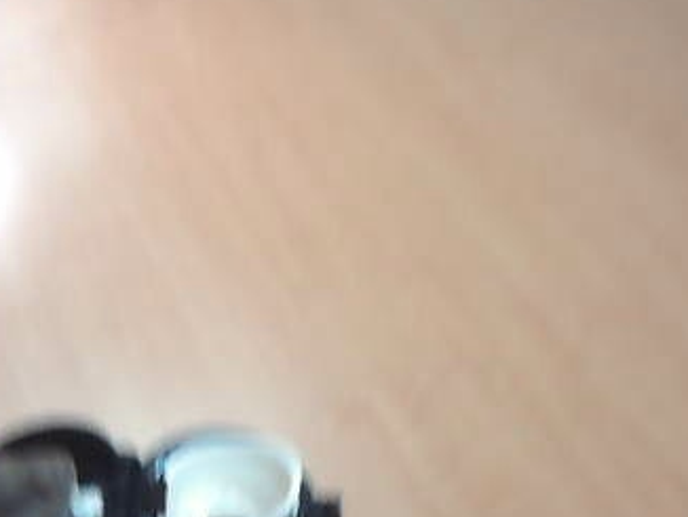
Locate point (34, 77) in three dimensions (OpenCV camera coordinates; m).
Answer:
(-0.272, -0.160, 0.839)

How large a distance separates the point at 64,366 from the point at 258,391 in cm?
12.6

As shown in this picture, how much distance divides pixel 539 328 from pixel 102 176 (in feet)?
1.154

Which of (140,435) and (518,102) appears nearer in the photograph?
(140,435)

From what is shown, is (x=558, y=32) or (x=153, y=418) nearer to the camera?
(x=153, y=418)

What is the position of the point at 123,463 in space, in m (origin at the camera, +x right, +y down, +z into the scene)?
(-0.069, 0.064, 0.290)

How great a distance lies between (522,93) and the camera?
92.3 centimetres

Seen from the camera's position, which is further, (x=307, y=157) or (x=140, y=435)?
(x=307, y=157)

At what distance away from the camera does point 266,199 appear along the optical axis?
753 millimetres

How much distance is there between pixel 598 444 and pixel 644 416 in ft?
0.145

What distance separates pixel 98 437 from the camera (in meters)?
0.298

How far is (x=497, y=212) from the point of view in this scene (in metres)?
0.779

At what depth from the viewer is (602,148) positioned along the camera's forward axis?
870mm

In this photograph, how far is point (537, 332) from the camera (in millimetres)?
678

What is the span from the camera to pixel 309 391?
0.606 m

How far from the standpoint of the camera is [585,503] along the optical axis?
570mm

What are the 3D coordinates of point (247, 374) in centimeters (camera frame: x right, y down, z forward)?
(-6.2, 7.5, 61.0)

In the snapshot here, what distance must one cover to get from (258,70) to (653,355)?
0.437 meters

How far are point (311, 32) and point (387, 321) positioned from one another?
0.401m

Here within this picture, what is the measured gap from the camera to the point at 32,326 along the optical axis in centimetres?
61.5

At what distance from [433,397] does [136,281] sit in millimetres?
221
